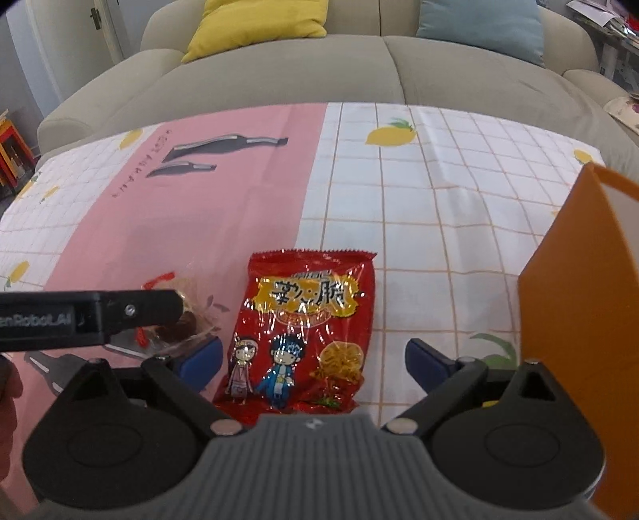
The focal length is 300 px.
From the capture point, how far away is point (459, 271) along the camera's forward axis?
20.7 centimetres

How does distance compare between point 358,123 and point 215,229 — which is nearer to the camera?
point 215,229

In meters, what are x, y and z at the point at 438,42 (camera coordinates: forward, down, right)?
(0.635, -0.671, 0.363)

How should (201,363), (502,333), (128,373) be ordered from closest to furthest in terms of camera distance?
1. (128,373)
2. (201,363)
3. (502,333)

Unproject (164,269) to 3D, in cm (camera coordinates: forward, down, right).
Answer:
(23.4, 0.0, -13.0)

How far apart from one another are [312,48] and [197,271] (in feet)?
2.08

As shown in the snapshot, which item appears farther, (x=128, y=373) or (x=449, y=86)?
(x=449, y=86)

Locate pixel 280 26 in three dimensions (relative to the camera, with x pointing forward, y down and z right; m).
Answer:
(0.622, -0.674, -0.096)

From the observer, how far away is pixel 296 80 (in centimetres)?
46.2

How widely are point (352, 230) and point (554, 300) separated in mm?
161

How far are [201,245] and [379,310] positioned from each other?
0.516ft

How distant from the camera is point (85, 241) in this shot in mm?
271

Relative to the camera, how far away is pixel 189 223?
264 millimetres

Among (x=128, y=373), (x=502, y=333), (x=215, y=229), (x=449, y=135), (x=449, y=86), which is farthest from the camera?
(x=449, y=86)

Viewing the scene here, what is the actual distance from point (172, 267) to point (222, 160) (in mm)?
155

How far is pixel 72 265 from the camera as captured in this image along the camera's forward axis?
0.25m

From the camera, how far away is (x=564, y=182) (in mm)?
265

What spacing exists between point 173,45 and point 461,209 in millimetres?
1244

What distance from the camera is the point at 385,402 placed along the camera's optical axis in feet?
0.53

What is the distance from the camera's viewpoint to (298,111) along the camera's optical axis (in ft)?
1.26

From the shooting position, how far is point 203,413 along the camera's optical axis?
60 millimetres

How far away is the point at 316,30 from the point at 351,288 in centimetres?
82.6

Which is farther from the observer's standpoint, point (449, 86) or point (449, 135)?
point (449, 86)
